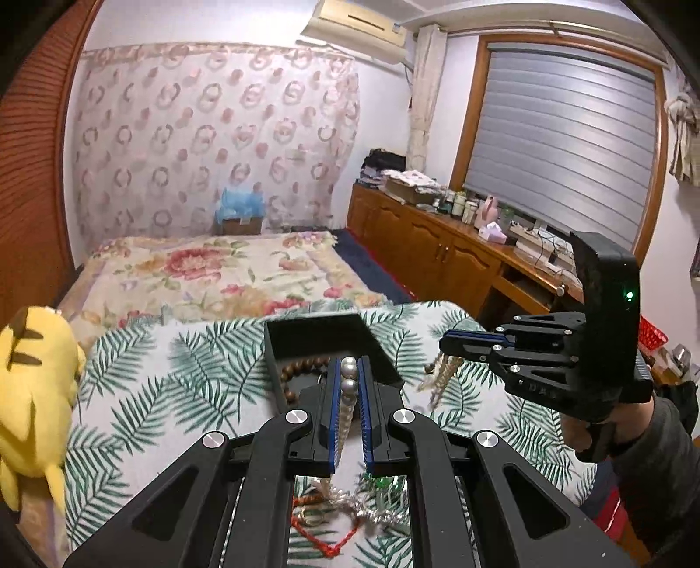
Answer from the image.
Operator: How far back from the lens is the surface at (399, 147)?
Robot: 2224 mm
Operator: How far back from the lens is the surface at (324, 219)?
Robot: 2279 mm
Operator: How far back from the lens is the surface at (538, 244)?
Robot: 1333 mm
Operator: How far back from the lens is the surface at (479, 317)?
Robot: 1402 mm
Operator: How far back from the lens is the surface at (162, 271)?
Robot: 928 mm
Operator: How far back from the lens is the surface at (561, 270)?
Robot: 1224 mm
